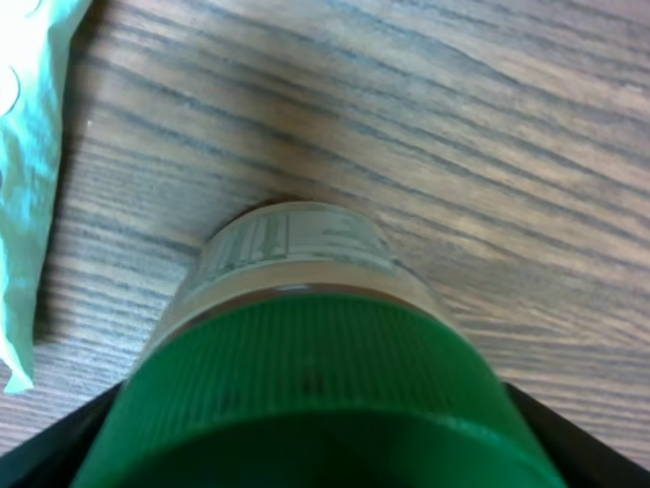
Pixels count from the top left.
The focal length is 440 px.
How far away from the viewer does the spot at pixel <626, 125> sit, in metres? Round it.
0.12 metres.
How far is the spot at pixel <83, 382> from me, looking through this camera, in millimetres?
134 millimetres.
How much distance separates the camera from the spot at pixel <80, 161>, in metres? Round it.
0.11 metres.
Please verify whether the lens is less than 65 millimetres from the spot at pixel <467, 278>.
Nope.
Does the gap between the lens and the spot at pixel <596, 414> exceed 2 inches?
Yep.
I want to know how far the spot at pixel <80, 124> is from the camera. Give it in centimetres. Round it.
11 centimetres.
